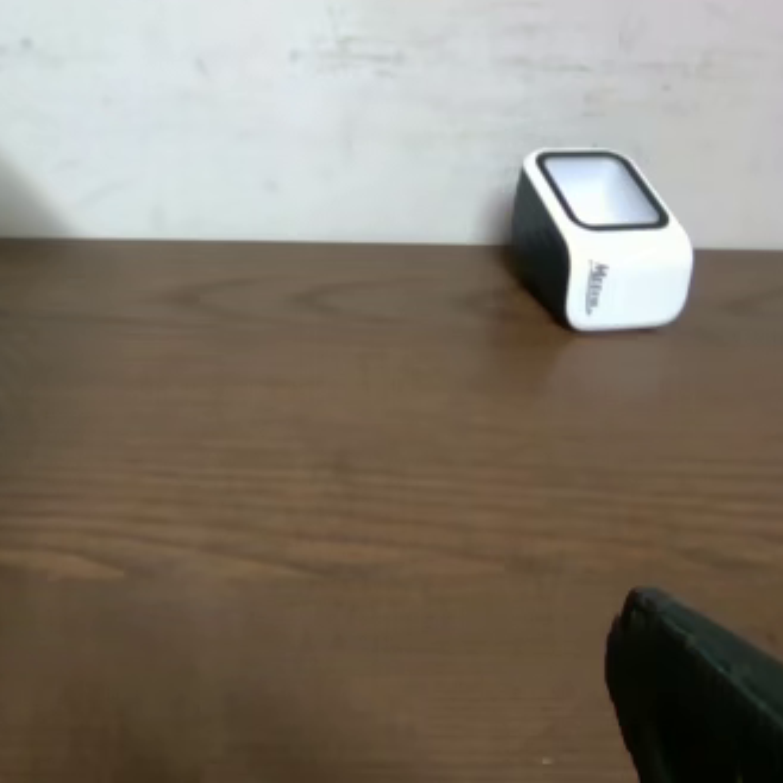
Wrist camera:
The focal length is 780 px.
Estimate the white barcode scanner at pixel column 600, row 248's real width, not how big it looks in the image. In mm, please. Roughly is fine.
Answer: 116 millimeters.
